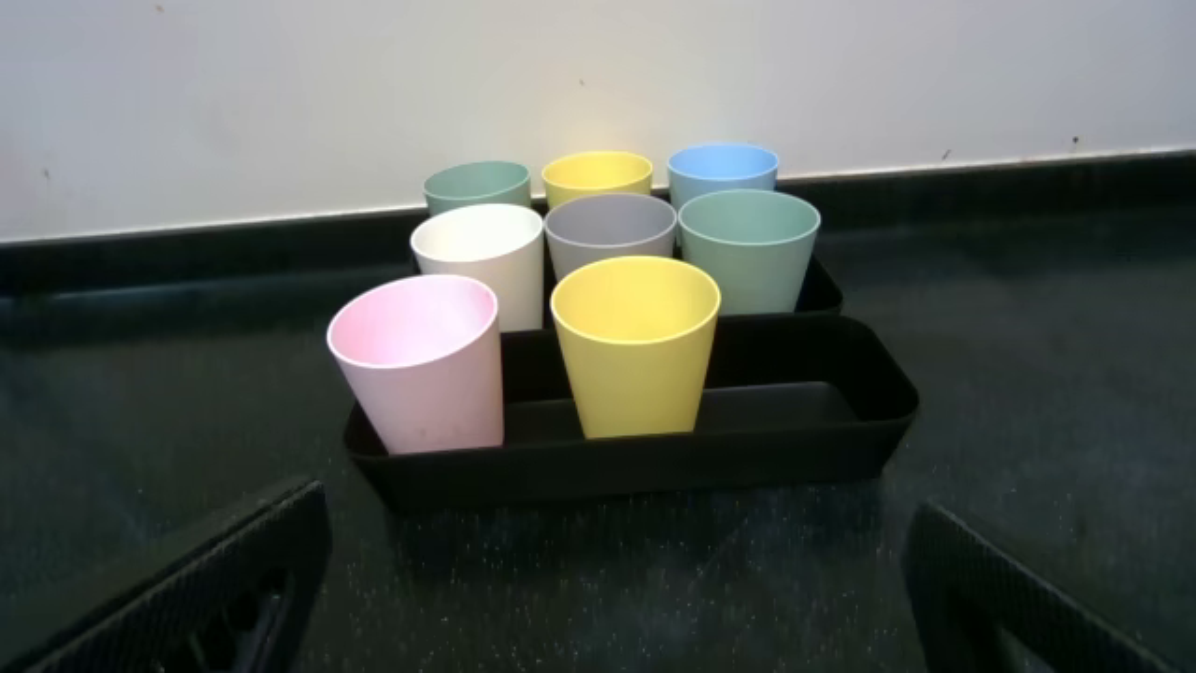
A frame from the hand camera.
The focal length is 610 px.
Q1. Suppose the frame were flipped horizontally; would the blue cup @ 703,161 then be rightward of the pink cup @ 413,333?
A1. no

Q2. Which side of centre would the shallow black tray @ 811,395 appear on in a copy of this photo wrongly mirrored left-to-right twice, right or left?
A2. right

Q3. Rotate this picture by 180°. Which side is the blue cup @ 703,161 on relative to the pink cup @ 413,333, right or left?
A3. left

